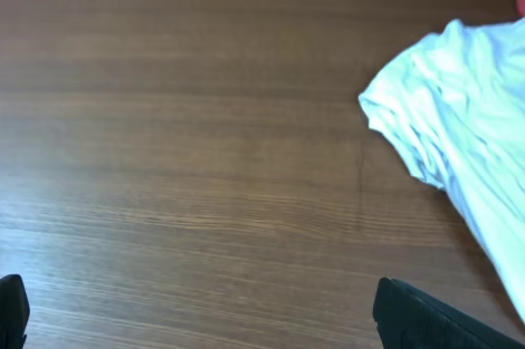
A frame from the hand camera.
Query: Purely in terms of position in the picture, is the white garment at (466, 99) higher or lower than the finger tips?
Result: higher
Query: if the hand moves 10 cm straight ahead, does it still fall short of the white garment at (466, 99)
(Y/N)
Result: Y
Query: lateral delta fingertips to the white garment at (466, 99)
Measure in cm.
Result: 24.7 cm right
